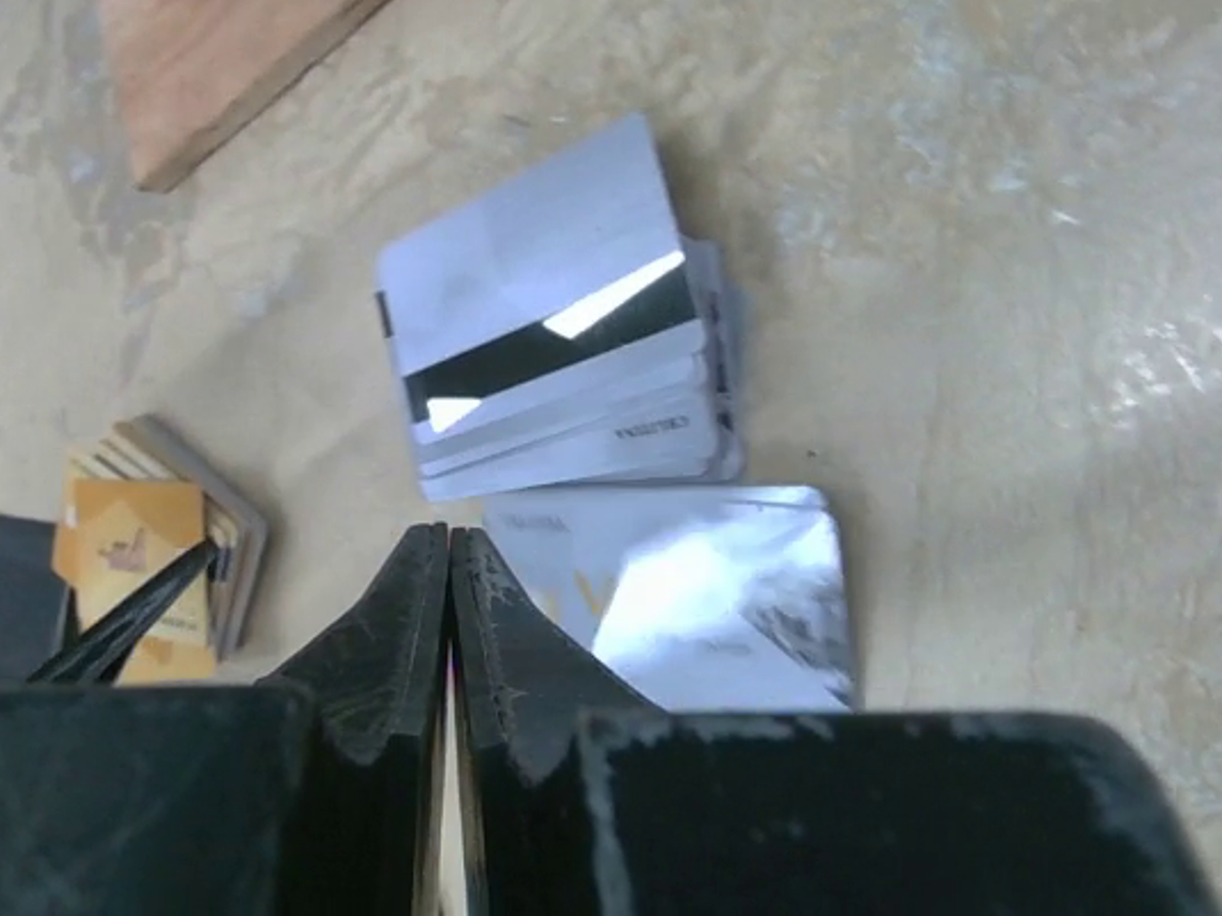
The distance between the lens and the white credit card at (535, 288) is 0.228m.
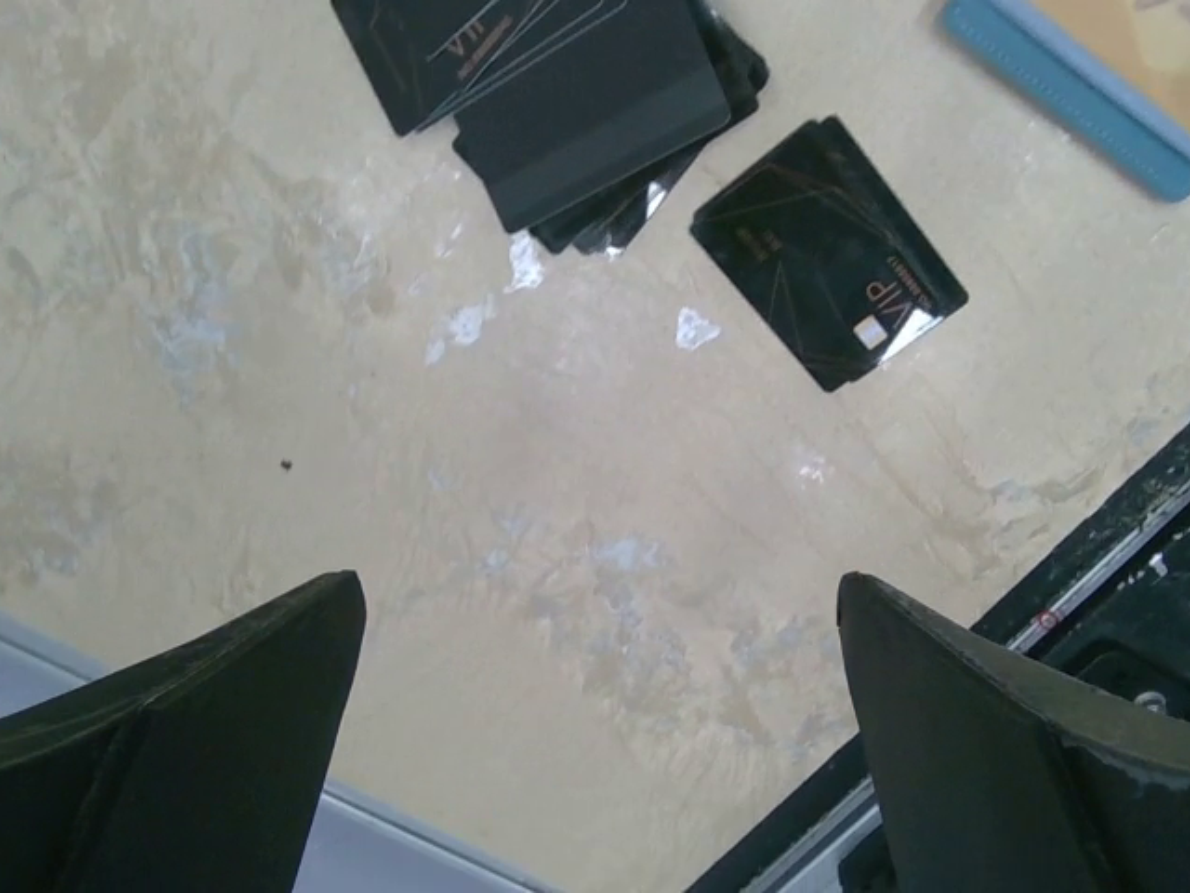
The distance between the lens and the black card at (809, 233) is 0.287m.
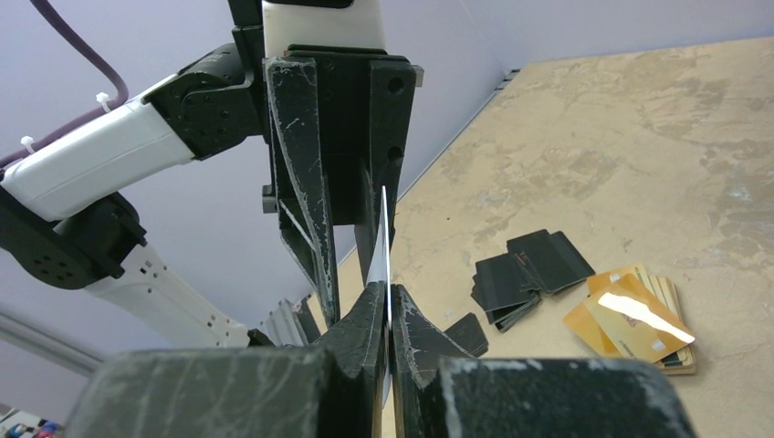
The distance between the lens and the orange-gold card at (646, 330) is 0.338m.
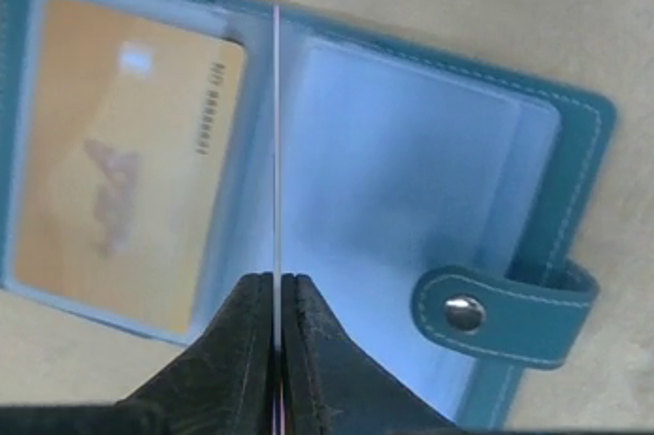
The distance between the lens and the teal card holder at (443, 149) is 0.192m.
